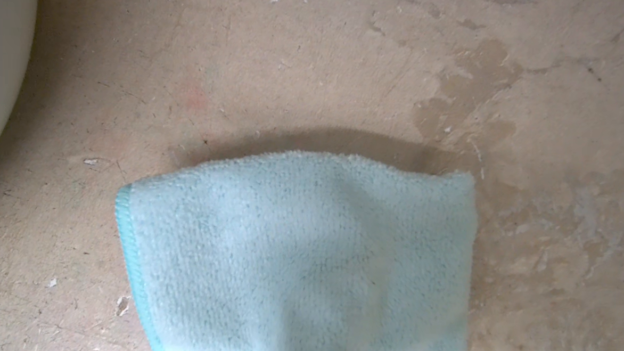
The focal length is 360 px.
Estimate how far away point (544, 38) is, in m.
0.178
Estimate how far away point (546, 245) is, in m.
0.170
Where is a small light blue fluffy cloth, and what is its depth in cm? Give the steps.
Pixel: (300, 260)
Endpoints: (147, 336), (466, 336)
Size in the image = 466 − 147 = 319 px
True size ≈ 13.5 cm
Distance from the camera = focal length × true size ÷ size in the image = 360 × 13.5 ÷ 319 = 15.2 cm
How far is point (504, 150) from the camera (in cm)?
17.5
